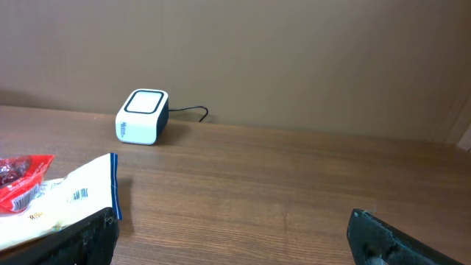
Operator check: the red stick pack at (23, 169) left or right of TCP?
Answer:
Left.
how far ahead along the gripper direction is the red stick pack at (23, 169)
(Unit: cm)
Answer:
19.1 cm.
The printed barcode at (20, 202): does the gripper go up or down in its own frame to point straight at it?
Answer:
Down.
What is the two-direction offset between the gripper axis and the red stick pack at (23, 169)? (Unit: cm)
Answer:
27.9 cm to the left, 10.5 cm down.
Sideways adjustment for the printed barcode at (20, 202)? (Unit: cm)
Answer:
25.0 cm to the left.
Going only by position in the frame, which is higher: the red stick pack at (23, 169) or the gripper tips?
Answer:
The red stick pack at (23, 169).
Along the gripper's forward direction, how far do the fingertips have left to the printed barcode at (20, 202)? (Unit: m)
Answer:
0.144 m.
